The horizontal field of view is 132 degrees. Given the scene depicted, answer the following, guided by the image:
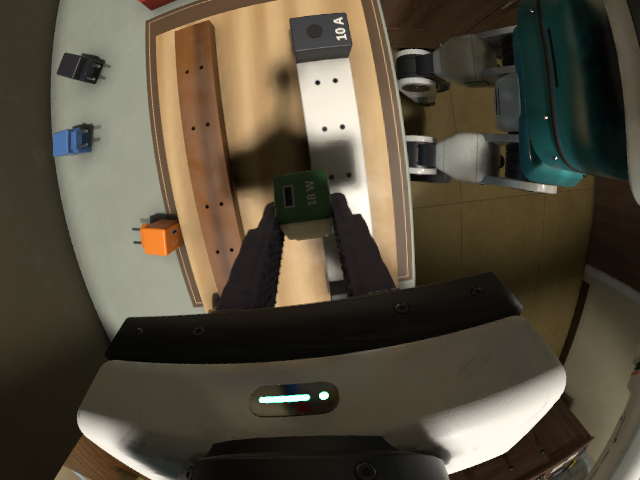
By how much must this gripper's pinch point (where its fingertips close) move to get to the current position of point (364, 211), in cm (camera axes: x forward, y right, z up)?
(9.6, 5.9, 1.1)

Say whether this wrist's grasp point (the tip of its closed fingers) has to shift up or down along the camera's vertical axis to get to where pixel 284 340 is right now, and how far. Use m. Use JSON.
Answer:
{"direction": "down", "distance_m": 0.047}

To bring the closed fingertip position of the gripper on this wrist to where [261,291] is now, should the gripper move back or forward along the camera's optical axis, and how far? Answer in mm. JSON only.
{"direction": "back", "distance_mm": 95}

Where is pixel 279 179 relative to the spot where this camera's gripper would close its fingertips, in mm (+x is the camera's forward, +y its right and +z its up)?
(-32, -16, 18)

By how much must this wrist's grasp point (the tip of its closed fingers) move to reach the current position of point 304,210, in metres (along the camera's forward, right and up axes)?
(-0.037, 0.000, -0.003)

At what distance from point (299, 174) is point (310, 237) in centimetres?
6.2

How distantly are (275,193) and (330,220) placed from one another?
0.128ft

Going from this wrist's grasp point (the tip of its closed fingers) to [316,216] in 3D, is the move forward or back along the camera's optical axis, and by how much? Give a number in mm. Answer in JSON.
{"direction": "back", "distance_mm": 38}

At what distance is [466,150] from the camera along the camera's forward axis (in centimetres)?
56.9

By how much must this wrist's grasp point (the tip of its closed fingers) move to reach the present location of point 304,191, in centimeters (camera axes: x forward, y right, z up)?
(-3.4, 0.0, 1.0)

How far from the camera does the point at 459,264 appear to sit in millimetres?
1298

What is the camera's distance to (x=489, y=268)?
1.310 metres

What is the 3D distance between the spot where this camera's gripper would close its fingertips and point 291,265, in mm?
163

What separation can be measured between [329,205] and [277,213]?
0.107 ft

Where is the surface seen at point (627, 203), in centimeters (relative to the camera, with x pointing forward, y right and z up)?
(91.3, 184.4, 21.9)

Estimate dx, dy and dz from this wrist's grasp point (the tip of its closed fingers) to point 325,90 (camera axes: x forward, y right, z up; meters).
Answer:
(0.058, 0.016, 0.137)

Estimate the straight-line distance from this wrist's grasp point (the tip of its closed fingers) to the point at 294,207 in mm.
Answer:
37

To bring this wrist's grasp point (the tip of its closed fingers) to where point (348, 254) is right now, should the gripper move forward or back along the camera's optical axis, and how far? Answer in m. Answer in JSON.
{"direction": "back", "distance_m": 0.084}

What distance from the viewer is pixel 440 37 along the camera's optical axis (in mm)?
804

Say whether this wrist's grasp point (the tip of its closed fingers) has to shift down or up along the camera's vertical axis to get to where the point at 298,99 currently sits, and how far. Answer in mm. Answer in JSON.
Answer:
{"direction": "up", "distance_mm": 145}
